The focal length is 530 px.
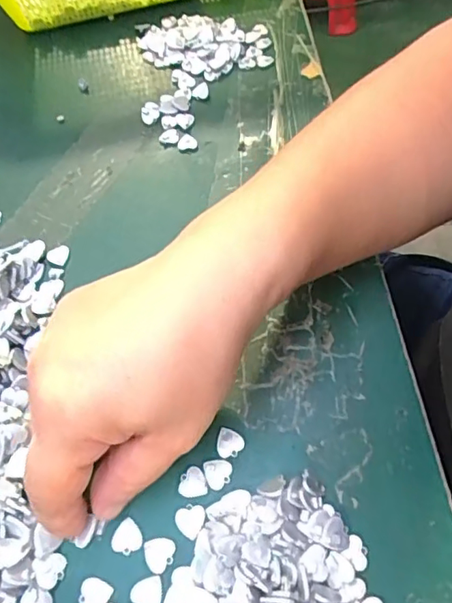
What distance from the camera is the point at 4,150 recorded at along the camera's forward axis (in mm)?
348

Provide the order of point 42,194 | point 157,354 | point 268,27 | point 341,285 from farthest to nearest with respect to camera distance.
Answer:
point 268,27 > point 42,194 > point 341,285 > point 157,354

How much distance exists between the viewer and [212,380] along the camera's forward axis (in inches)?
7.66

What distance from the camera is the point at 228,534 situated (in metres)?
0.222

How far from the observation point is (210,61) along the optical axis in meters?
0.367

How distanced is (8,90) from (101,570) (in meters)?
0.313

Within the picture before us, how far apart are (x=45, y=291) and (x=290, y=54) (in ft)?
0.781

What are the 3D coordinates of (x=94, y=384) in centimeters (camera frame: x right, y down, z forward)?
(-4.3, 2.6, 18.0)

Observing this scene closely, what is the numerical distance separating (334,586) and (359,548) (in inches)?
0.67

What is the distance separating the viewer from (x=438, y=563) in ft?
0.719

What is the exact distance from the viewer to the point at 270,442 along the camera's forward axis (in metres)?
0.247

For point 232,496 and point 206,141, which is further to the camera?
point 206,141

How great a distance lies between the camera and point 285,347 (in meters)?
0.265

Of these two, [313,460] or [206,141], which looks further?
[206,141]

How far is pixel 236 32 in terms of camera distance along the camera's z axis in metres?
0.378

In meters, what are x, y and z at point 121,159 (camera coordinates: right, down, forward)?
(-0.066, -0.091, 0.333)

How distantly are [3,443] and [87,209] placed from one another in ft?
0.457

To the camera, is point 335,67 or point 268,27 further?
point 335,67

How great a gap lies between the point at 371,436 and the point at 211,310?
4.08 inches

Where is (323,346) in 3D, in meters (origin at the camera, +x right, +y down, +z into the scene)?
(0.048, 0.022, 0.264)

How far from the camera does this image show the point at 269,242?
20.2 cm

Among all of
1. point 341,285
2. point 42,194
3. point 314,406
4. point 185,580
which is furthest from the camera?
point 42,194

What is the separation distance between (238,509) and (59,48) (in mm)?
344
